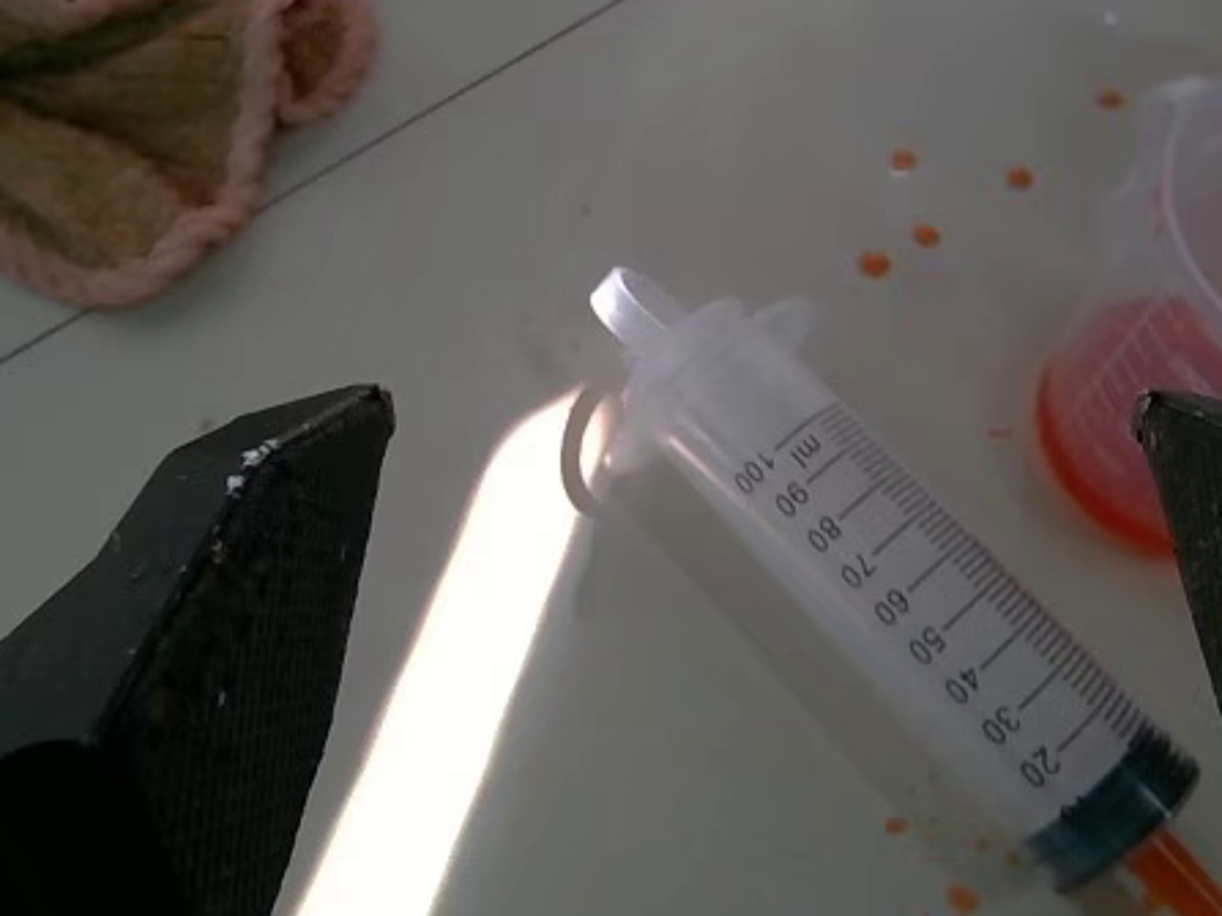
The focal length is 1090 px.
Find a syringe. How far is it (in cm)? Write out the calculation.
Location: (1010, 706)
Endpoints: (872, 690), (997, 564)
Apparent size = sqrt((997 - 872)^2 + (690 - 564)^2) = 177 px
True size ≈ 3.6 cm
Distance = focal length * true size / apparent size = 1090 * 3.6 / 177 = 22.2 cm
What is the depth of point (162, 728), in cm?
6.0
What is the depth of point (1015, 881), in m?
0.22
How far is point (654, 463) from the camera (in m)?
0.26
